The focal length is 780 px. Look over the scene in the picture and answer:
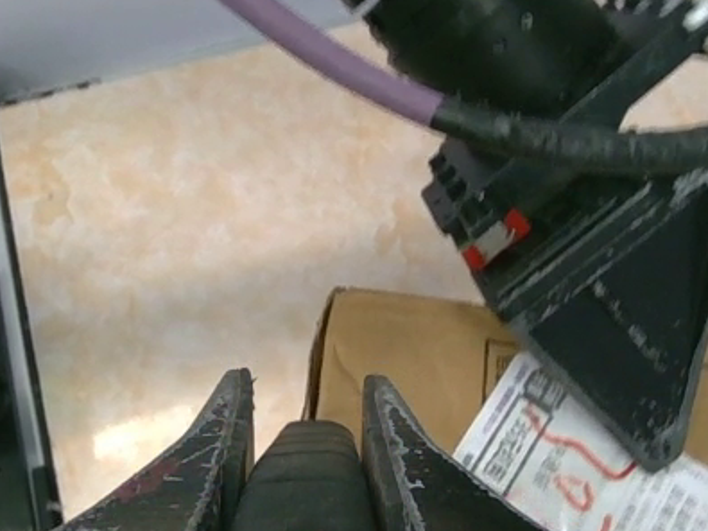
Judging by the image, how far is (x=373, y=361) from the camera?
0.24 meters

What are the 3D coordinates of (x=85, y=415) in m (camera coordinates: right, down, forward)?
(-0.170, 0.094, 0.482)

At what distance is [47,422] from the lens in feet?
1.57

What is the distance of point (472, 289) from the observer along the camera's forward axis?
0.54 m

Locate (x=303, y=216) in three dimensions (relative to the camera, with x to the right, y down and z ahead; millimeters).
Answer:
(-37, -35, 564)

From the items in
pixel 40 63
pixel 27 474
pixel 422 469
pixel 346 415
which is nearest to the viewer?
pixel 422 469

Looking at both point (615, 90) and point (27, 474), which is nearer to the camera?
point (615, 90)

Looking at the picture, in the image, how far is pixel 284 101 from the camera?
61.9cm

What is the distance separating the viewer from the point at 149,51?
2.223ft

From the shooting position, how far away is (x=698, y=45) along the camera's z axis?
0.668ft

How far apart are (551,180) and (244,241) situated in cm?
36.7

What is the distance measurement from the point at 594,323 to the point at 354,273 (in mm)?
340

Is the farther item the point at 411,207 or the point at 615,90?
the point at 411,207

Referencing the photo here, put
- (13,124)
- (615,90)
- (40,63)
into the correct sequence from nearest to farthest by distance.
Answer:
(615,90) < (13,124) < (40,63)

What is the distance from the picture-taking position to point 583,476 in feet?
0.76

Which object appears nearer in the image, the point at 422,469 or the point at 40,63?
the point at 422,469

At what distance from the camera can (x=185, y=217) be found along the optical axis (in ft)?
1.84

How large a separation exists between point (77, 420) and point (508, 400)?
1.094 feet

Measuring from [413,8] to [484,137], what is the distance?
6.4 cm

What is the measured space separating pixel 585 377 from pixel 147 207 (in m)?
0.42

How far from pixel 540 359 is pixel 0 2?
56.4 cm

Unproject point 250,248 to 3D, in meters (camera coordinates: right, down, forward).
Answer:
(-0.074, -0.012, 0.549)

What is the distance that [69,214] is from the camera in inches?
21.99
